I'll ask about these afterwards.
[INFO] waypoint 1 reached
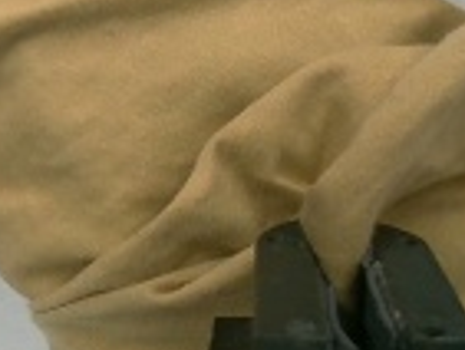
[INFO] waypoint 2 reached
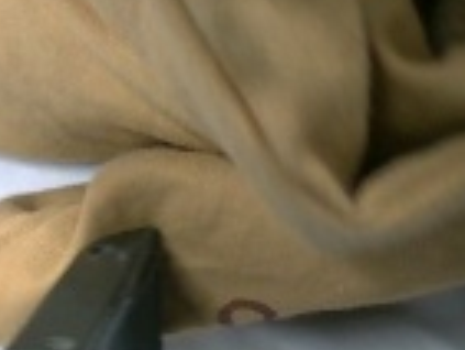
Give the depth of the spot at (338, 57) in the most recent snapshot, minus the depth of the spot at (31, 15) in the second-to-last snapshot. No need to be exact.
-0.02 m
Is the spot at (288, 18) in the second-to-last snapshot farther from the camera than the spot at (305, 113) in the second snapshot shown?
yes
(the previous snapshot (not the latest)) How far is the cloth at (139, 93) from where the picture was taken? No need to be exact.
around 0.10 m
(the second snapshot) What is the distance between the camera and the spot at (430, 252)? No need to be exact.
around 0.09 m
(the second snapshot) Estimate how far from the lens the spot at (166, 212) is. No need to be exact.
around 0.10 m
